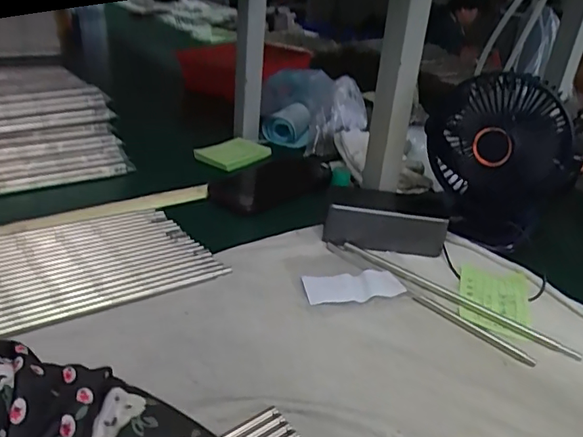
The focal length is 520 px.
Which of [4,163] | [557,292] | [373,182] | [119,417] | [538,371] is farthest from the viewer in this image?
[4,163]

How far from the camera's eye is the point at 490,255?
22.48 inches

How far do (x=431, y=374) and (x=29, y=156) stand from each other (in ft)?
1.87

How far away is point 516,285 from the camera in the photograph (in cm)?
52.0

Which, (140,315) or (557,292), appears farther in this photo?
(557,292)

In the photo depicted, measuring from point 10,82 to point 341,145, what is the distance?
48.7 centimetres

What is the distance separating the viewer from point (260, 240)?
570mm

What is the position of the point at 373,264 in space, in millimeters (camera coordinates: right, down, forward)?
(86, 48, 541)

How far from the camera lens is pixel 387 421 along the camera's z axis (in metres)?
0.36

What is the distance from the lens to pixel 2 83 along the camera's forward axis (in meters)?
0.74

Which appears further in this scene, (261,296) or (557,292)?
(557,292)

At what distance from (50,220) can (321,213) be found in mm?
307

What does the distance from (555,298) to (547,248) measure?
1.150 feet

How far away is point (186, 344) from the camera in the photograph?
42.1cm

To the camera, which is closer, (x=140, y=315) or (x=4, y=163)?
(x=140, y=315)

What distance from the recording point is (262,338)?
430mm

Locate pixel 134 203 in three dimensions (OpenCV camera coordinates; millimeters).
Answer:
(-193, -18, 639)

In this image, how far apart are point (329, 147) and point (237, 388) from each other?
0.54m

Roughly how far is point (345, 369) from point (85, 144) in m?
0.52

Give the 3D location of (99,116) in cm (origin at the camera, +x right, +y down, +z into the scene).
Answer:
(-26.6, -14.1, 72.0)

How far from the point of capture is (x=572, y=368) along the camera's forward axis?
1.419ft

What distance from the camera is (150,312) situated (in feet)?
1.48

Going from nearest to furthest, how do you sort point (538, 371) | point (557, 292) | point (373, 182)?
point (538, 371)
point (557, 292)
point (373, 182)
